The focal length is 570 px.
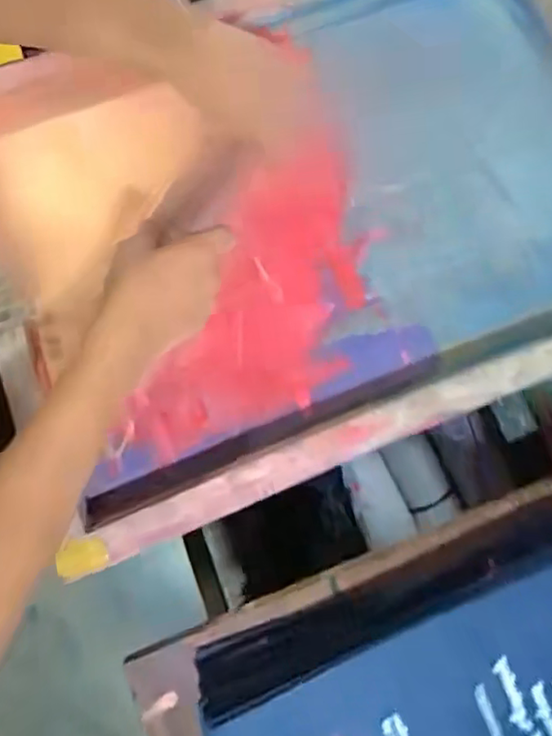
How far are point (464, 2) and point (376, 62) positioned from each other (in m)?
0.13

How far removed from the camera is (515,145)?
1.893 feet

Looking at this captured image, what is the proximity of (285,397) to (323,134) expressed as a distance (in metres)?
0.25

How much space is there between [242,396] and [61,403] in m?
0.18

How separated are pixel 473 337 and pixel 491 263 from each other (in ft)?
0.25

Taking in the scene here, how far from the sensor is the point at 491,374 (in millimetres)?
538

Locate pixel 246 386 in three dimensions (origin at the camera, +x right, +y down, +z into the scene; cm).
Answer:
(-3.0, 0.7, 53.1)

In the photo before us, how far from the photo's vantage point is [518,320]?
573mm

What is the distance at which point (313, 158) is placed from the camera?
1.729ft

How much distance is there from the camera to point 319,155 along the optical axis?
0.53m

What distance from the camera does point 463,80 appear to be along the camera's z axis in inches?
22.56

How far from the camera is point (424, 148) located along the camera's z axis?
1.853ft

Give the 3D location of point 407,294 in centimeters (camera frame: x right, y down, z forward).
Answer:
(12.1, -7.9, 55.9)

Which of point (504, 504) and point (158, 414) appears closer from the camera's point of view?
point (158, 414)

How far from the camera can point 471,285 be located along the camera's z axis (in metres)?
0.57

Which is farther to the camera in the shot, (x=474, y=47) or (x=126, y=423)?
(x=474, y=47)

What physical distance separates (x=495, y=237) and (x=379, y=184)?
12.3 cm

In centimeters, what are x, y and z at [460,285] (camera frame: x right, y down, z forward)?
(17.2, -8.9, 56.9)

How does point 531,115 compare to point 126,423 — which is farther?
point 531,115

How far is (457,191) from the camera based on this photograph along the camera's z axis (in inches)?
22.51

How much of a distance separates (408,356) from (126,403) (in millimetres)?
259
